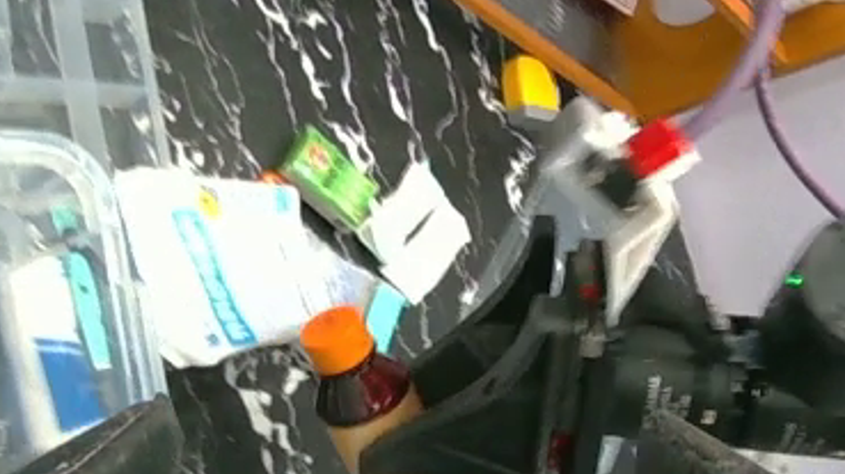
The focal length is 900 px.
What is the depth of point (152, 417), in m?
0.135
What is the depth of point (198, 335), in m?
0.413
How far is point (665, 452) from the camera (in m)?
0.128
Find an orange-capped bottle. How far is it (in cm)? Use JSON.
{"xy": [365, 395], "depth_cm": 38.7}
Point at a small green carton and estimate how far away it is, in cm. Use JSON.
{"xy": [319, 170], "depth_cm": 51.4}
